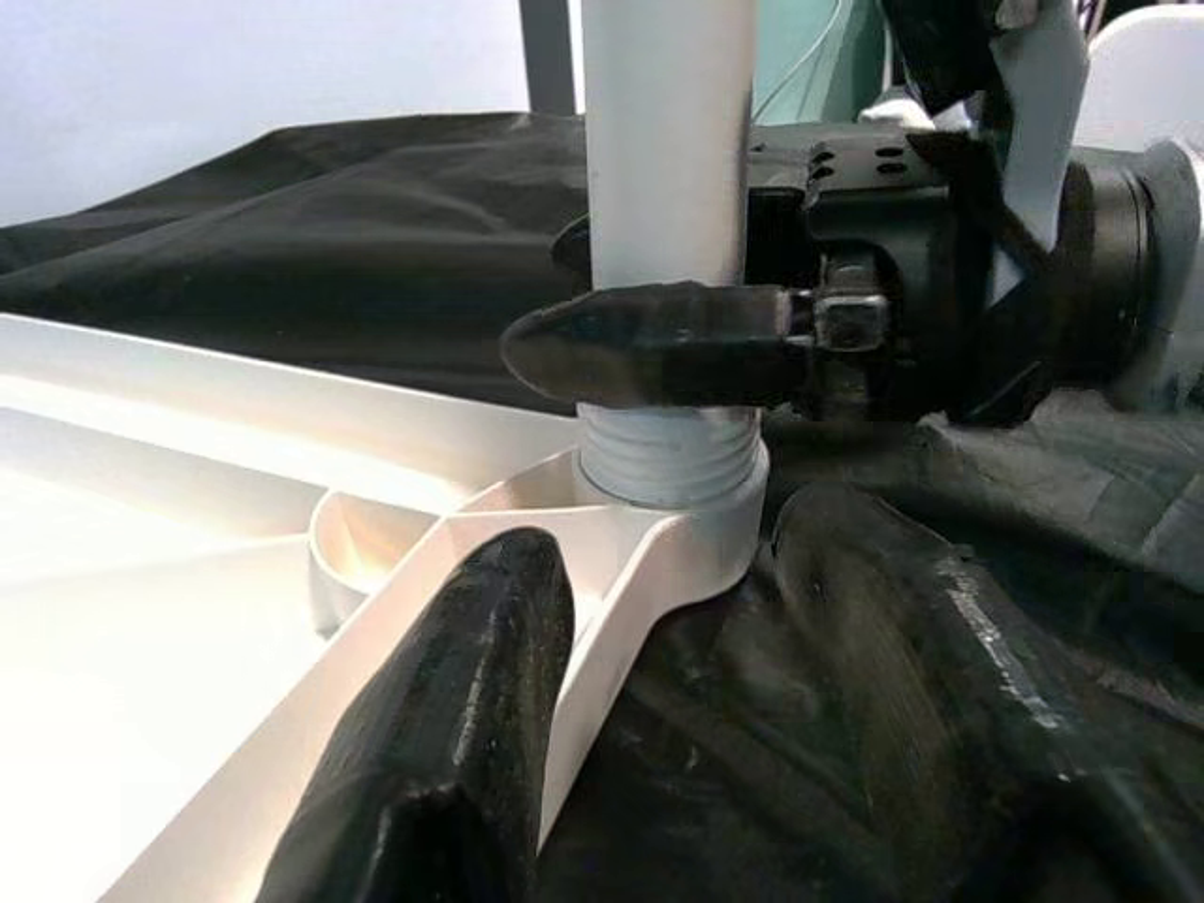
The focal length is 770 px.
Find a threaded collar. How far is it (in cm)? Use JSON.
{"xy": [668, 458], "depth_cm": 18.6}
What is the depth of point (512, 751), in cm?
6.5
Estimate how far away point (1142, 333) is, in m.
0.156
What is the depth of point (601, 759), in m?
0.177
